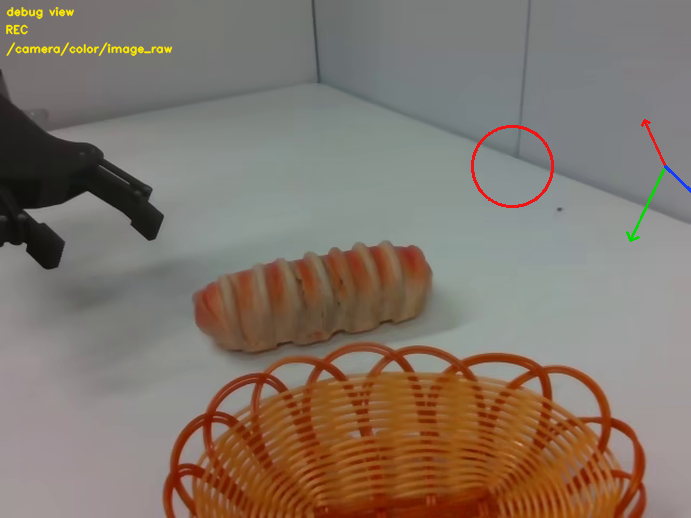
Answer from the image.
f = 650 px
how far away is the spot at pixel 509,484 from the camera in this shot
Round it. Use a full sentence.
From the lens, the spot at pixel 509,484 is about 0.27 m away.
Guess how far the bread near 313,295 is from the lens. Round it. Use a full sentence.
From the viewpoint of this photo, the bread near 313,295 is 0.38 m away.
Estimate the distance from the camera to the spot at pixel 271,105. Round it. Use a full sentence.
The depth at the spot at pixel 271,105 is 0.88 m.
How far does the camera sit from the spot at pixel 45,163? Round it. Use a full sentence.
From the lens, the spot at pixel 45,163 is about 0.38 m away.
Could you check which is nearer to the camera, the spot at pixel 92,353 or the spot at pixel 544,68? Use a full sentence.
Looking at the spot at pixel 92,353 and the spot at pixel 544,68, the camera sits closer to the spot at pixel 92,353.
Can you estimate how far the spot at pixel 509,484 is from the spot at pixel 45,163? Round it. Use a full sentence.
The 3D distance between the spot at pixel 45,163 and the spot at pixel 509,484 comes to 0.30 m.
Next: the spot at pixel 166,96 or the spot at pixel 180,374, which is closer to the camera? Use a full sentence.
When the spot at pixel 166,96 and the spot at pixel 180,374 are compared by distance to the camera, the closer is the spot at pixel 180,374.
